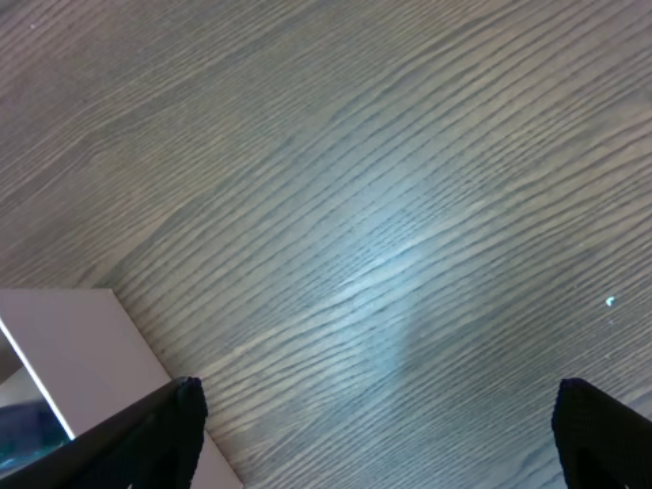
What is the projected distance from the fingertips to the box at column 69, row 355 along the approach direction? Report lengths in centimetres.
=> approximately 14.5 centimetres
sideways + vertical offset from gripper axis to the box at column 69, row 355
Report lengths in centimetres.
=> left: 18.9 centimetres, then down: 10.6 centimetres
